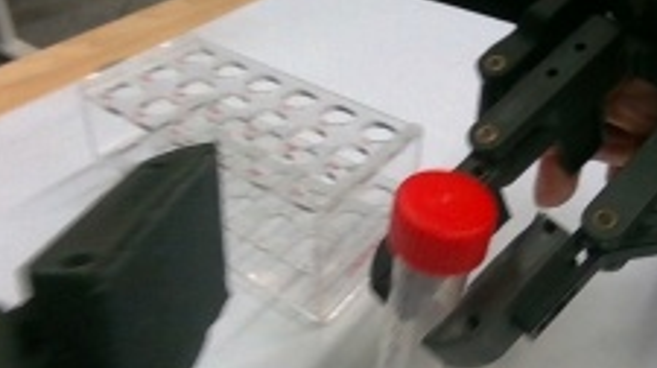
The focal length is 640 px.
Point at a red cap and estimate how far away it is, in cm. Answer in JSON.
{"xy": [445, 211], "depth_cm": 12.5}
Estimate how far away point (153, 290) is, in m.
0.077
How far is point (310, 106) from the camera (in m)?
0.319
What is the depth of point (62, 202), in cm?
34.9
